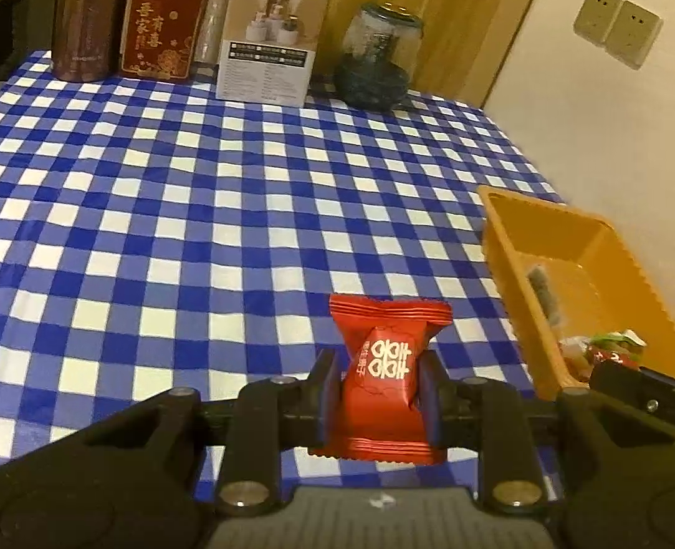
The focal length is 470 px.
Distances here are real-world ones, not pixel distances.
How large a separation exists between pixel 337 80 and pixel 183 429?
2.294 feet

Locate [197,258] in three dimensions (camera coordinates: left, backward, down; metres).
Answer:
(0.124, -0.399, -0.013)

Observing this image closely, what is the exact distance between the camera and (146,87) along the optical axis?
23.24 inches

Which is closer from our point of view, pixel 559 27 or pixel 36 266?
pixel 36 266

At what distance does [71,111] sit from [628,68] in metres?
0.77

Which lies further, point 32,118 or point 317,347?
point 32,118

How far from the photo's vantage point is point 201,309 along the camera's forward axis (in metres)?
0.36

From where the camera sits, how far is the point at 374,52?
2.072 ft

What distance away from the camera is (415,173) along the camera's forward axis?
606 millimetres

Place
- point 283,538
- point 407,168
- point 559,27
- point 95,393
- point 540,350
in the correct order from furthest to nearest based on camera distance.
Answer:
point 559,27 > point 407,168 > point 540,350 > point 95,393 > point 283,538

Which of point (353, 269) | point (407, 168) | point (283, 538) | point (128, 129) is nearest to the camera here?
point (283, 538)

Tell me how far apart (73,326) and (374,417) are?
0.911 ft

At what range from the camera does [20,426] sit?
24.1 cm

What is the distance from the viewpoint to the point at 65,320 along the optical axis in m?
0.31

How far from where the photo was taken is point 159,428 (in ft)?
0.26

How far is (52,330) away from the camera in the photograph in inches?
11.80

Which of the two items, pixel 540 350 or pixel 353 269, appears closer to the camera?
pixel 540 350

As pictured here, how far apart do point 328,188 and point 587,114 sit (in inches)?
17.09

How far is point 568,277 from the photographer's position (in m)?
0.52

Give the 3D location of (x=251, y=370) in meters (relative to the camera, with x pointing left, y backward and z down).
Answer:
(0.064, -0.335, 0.071)

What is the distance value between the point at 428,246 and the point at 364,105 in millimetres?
317

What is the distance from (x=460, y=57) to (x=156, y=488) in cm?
88.6

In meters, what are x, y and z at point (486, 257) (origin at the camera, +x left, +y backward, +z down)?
(-0.165, -0.501, -0.018)
